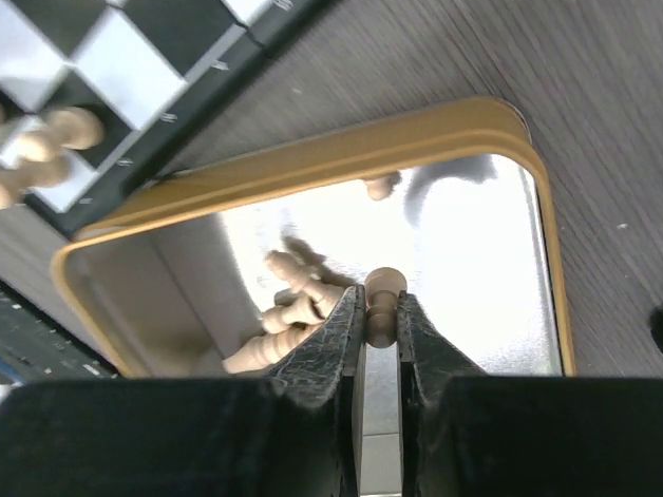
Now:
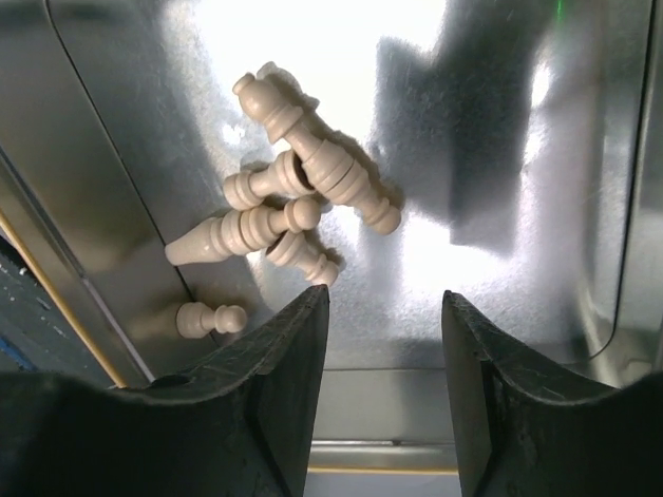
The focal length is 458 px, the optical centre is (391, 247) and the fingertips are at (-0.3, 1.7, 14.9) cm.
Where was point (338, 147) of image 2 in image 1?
[340, 288]
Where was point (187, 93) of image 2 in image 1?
[233, 260]
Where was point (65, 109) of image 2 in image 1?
[153, 278]
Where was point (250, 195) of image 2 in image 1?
[281, 324]
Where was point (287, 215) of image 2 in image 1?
[308, 335]
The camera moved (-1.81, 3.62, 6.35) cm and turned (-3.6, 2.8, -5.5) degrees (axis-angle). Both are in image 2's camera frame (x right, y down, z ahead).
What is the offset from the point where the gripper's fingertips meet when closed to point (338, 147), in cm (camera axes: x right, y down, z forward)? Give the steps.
In image 1: (340, 288)
Lens distortion: small
Without the rotation = (340, 288) rotated by (3.6, -2.8, 5.5) degrees = (315, 253)
Shift in y = 253 − 147 = 106 px
Pixels from centre = 253 − 247 = 6 px
Depth = (focal length × move down − pixels from centre × move ahead) / shift = (458 × 3.62 − 6 × 6.35) / 106 = (1657.96 − 38.1) / 106 = 1619.86 / 106 = 15.3 cm
Right of the camera = (x − centre x) × depth / focal length = (338 − 391) × 15.3 / 458 = -1.8 cm
Down from the camera = (y − centre y) × depth / focal length = (147 − 247) × 15.3 / 458 = -3.3 cm
From the fingertips = (right, down, depth) − fingertips = (-1.8, -3.3, 15.3) − (-0.3, 1.7, 14.9) = (-1.5, -5.0, 0.4) cm
Is that point where the fingertips would close? no
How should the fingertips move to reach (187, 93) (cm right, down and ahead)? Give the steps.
In image 1: (233, 260)
Lens distortion: small
Without the rotation = (233, 260) rotated by (3.6, -2.8, 5.5) degrees = (208, 215)
Shift in y = 215 − 93 = 122 px
Pixels from centre = 215 − 247 = -32 px
Depth = (focal length × move down − pixels from centre × move ahead) / shift = (458 × 3.62 − (-32) × 6.35) / 122 = (1657.96 − (-203.2)) / 122 = 1861.16 / 122 = 15.3 cm
Right of the camera = (x − centre x) × depth / focal length = (187 − 391) × 15.3 / 458 = -6.8 cm
Down from the camera = (y − centre y) × depth / focal length = (93 − 247) × 15.3 / 458 = -5.1 cm
From the fingertips = (right, down, depth) − fingertips = (-6.8, -5.1, 15.3) − (-0.3, 1.7, 14.9) = (-6.5, -6.8, 0.4) cm
Is that point where the fingertips would close? no
